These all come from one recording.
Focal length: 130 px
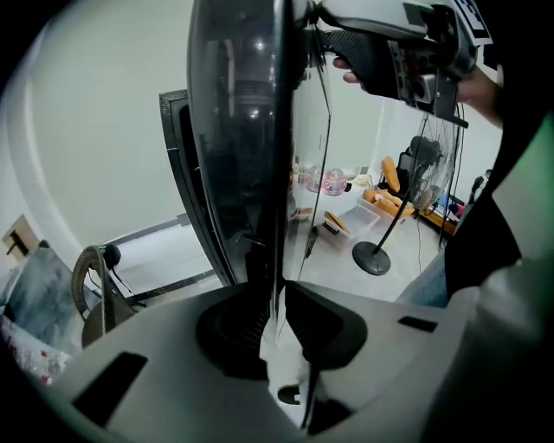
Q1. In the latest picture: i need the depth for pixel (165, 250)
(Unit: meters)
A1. 0.68 m

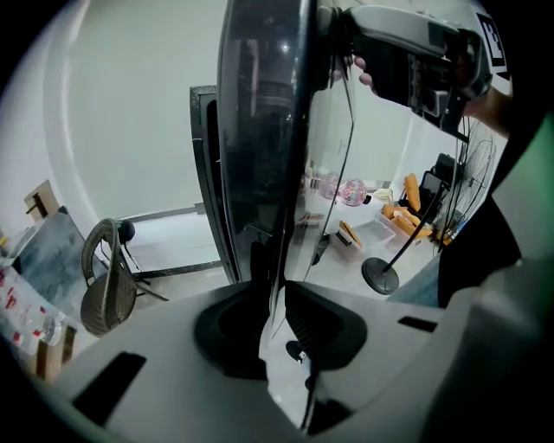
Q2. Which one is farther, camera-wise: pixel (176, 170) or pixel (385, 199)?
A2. pixel (385, 199)

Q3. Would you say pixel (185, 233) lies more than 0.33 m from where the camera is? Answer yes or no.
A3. yes

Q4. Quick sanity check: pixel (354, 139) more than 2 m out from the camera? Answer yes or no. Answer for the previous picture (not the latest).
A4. no

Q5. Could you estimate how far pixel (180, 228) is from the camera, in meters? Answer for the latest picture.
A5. 0.79 m

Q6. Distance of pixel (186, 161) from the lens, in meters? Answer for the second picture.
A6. 0.67 m

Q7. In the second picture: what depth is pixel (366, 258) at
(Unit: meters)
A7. 1.11 m

